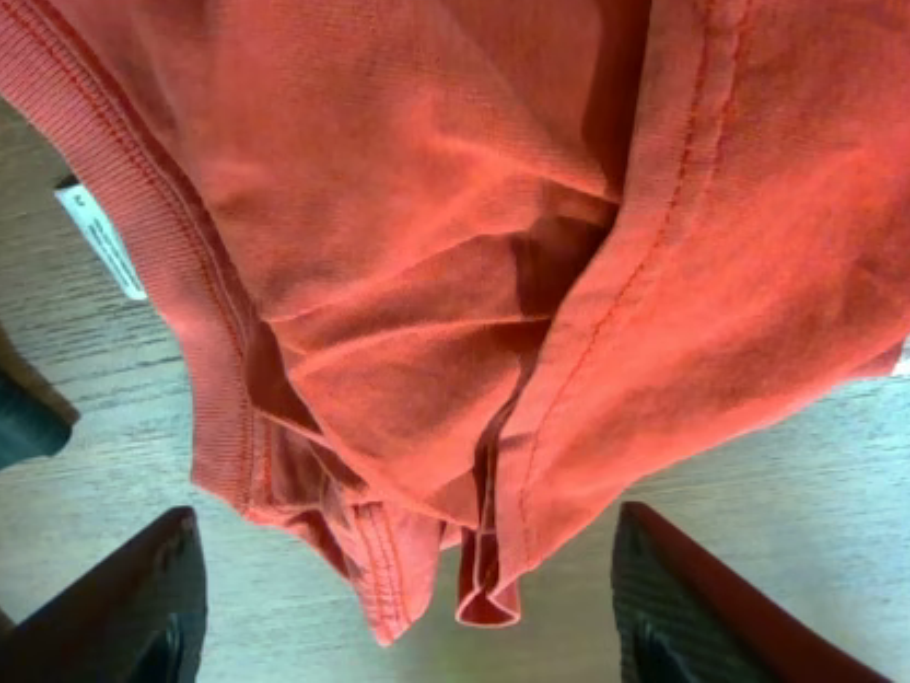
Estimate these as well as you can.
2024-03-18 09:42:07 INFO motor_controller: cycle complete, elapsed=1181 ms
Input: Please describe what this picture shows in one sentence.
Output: A crumpled red garment with stitched seams lies on a wood-grained surface, with dark gripper fingers visible at the lower corners of the view.
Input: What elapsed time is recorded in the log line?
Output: 1181 ms
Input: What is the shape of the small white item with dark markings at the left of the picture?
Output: A narrow, elongated rectangle
Input: What lateral offset separates the shirt seen at x=434, y=333 from the gripper's fingertips?
Output: right by 5 mm
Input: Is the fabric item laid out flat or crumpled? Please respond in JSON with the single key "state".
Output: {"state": "crumpled"}
Input: How far does the hand need to go straight ahead to be even with the shirt seen at x=434, y=333?
Output: 58 mm
